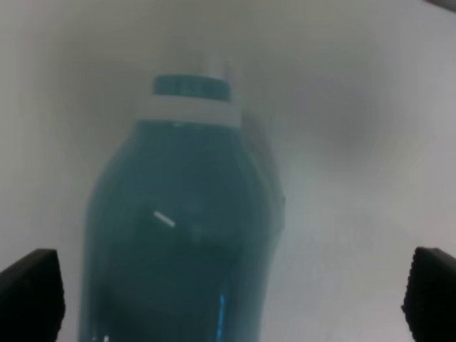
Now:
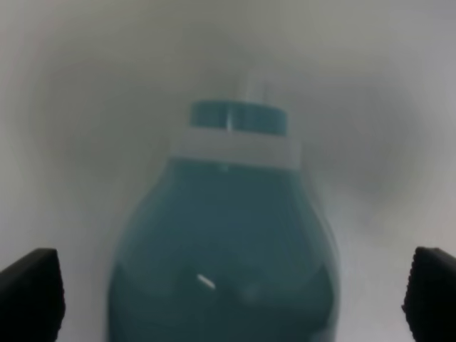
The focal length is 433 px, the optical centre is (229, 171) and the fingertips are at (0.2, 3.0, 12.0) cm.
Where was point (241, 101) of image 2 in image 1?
[195, 75]
